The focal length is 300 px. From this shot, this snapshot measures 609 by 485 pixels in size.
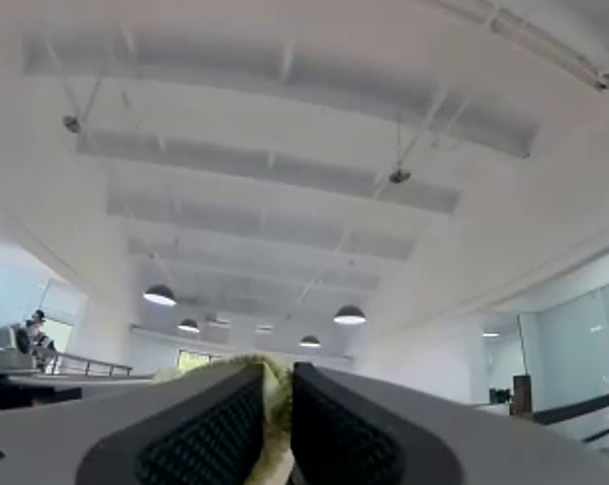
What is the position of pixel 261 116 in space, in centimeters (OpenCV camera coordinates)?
(-44.5, -133.9, 298.6)

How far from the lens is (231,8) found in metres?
1.94

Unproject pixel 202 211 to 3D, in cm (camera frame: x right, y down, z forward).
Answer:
(-172.8, -51.2, 485.7)

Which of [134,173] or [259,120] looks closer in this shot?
[259,120]

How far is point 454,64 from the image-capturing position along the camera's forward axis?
7.330 feet

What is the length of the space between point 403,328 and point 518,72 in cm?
463.6

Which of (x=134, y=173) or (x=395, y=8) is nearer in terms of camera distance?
(x=395, y=8)

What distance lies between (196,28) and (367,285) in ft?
17.84

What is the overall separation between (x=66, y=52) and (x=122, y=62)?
0.65 m

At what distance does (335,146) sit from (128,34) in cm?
241.3

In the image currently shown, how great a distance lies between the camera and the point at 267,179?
374.2 centimetres

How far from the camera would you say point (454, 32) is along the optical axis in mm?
1967

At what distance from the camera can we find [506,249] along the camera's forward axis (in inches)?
131.98

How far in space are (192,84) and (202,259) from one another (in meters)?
3.71

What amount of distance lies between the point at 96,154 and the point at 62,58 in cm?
138.6

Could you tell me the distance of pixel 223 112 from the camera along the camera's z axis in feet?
9.70

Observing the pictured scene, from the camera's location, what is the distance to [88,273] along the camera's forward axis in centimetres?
472.8

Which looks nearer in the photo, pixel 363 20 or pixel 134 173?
pixel 363 20

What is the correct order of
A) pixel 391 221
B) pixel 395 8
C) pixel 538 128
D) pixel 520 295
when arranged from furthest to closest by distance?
pixel 391 221, pixel 520 295, pixel 538 128, pixel 395 8

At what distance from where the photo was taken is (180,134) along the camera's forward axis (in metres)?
3.28

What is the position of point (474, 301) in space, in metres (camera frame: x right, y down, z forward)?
(2.325, 0.820, 3.833)

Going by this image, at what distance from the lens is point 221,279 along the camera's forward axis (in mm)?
6272

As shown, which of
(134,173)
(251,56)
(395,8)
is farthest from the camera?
(134,173)
